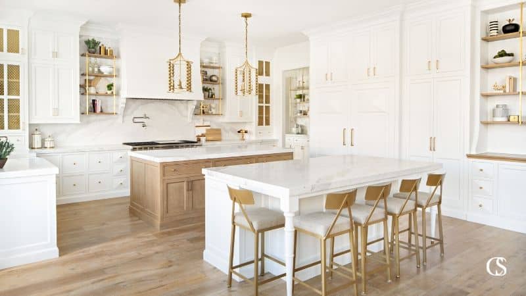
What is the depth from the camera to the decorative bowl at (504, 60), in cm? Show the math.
Edge pixels: (492, 60), (513, 58)
True span parallel to the image plane ≈ 27.0 cm
Apparent span = √((513 − 492)² + (60 − 58)²) = 21 px
Focal length ≈ 400 px
Distance = focal length × true span ÷ apparent span = 400 × 27.0 ÷ 21 = 514.3 cm
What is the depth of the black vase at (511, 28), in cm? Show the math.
Edge pixels: (501, 29), (519, 27)
True span parallel to the image plane ≈ 22.2 cm
Apparent span = √((519 − 501)² + (29 − 27)²) = 18 px
Distance = focal length × true span ÷ apparent span = 400 × 22.2 ÷ 18 = 493.3 cm
